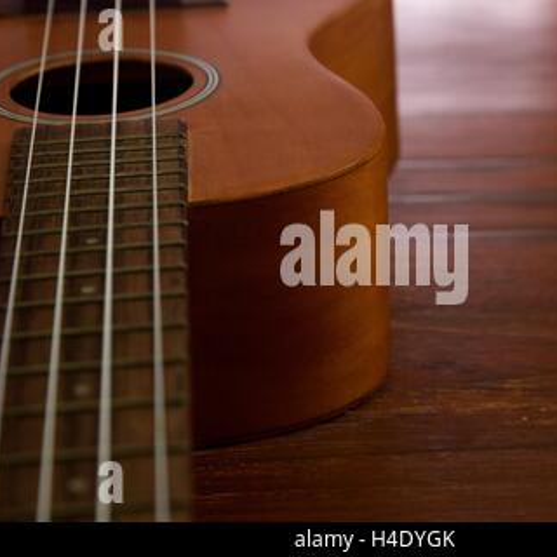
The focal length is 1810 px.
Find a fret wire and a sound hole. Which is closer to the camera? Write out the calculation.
Fret wire: at (86, 331), depth ≈ 39.3 cm
Sound hole: at (103, 87), depth ≈ 54.8 cm
Depths: 39.3 < 54.8
Closer: fret wire
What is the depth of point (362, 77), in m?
0.599
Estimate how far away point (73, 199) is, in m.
0.446
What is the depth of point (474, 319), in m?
0.519
